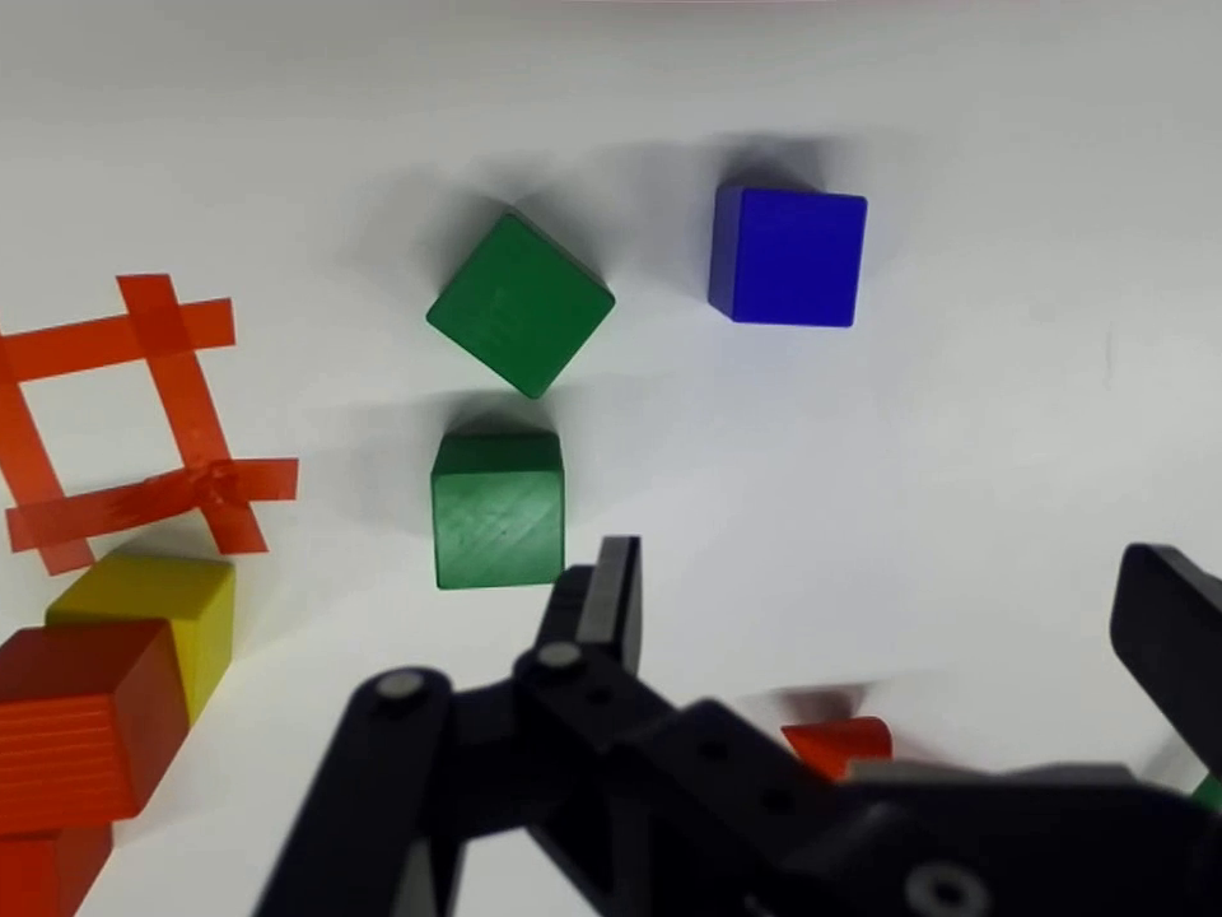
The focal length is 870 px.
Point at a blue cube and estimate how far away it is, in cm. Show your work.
Position in the image: (796, 256)
Edges: (781, 324), (792, 190)
Size in pixels = sqrt((792 - 781)^2 + (324 - 190)^2) = 134 px
Real size ≈ 4.9 cm
Distance = focal length * real size / size in pixels = 870 * 4.9 / 134 = 31.8 cm
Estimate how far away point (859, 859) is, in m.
0.073
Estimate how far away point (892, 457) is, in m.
0.419
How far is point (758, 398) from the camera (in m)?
0.396
